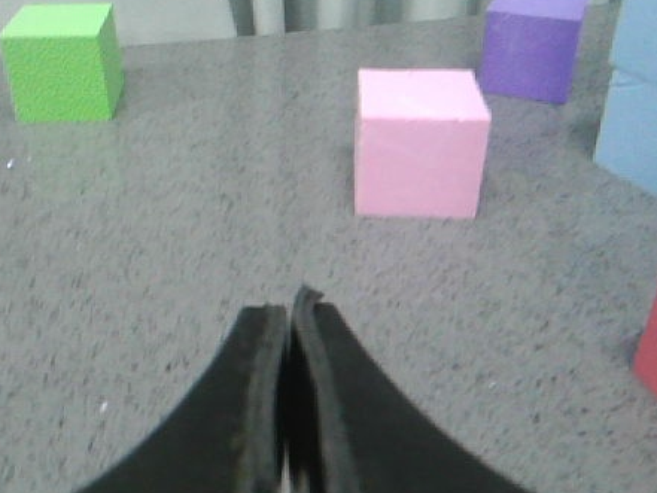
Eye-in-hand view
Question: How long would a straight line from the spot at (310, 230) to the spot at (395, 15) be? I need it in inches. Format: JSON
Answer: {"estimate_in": 14.2}

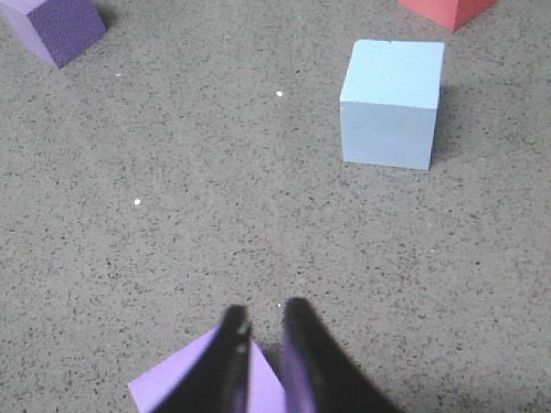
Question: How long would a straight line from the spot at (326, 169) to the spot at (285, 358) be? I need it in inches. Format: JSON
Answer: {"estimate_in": 11.4}

